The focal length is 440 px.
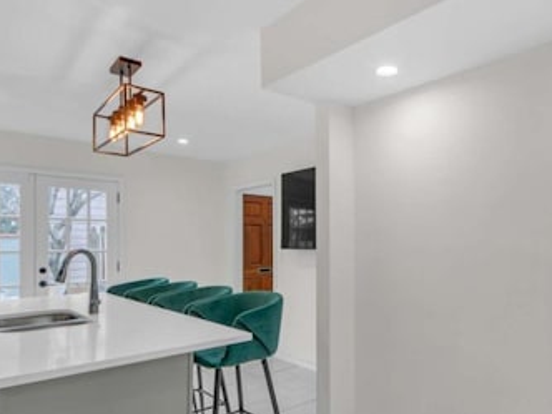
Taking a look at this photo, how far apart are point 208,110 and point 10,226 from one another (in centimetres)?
244

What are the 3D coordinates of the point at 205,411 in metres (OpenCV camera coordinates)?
(-0.52, 1.58, 3.37)

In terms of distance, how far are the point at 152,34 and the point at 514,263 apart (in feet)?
7.04

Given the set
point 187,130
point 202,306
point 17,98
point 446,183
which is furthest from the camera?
point 187,130

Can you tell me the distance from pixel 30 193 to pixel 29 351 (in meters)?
3.61

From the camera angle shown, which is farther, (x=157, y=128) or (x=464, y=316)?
(x=157, y=128)

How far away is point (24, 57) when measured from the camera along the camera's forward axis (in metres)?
2.96

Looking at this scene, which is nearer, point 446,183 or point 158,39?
point 446,183

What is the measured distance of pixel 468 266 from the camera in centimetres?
192

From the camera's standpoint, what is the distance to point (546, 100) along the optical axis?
65.6 inches

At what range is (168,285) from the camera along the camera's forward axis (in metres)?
3.88

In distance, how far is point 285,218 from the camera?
4.70 metres

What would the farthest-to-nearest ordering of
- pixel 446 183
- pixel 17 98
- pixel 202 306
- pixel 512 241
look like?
1. pixel 17 98
2. pixel 202 306
3. pixel 446 183
4. pixel 512 241

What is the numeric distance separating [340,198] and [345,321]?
73 cm

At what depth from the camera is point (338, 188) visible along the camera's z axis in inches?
101

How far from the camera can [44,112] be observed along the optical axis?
4139 mm

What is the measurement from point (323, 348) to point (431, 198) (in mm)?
1077

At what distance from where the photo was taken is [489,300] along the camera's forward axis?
5.96 ft

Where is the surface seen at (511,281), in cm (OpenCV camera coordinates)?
(103, 33, 174)

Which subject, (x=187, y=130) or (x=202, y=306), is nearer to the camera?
(x=202, y=306)

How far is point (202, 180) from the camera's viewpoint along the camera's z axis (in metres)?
5.85

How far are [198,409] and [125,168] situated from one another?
299 cm

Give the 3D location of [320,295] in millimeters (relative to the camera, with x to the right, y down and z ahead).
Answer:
(276, 530, 2553)
